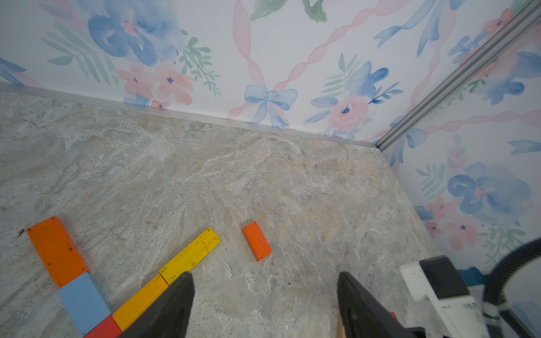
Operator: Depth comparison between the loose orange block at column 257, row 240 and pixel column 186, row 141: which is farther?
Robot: Pixel column 186, row 141.
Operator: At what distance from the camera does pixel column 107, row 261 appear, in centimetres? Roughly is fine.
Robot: About 26 cm.
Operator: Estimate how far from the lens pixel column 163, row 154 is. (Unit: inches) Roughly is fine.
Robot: About 15 in.
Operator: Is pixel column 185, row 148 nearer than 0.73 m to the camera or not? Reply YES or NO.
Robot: YES.
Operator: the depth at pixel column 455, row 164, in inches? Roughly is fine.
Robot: About 22 in.
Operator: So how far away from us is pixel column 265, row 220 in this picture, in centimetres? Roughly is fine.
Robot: About 38 cm.
